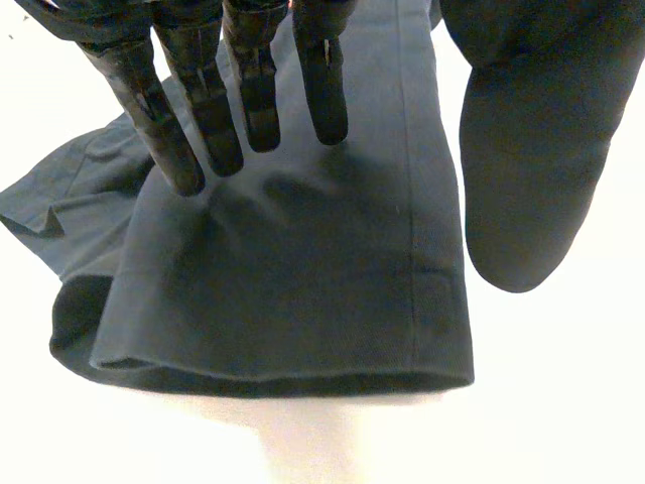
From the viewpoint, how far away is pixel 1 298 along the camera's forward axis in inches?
12.24

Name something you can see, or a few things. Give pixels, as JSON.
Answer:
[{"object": "trousers", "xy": [301, 282]}]

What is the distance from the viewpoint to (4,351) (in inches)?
11.23

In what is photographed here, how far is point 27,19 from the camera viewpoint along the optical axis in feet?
2.028

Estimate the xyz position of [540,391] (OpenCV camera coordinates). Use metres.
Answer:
(0.121, 0.082, 0.219)

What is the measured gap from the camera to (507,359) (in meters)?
0.230

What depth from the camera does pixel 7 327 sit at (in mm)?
297

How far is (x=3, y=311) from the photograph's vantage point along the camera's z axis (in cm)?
30.5

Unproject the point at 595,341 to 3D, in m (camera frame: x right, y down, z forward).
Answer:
(0.158, 0.056, 0.229)

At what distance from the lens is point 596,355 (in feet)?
0.738

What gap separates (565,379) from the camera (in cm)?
22.0
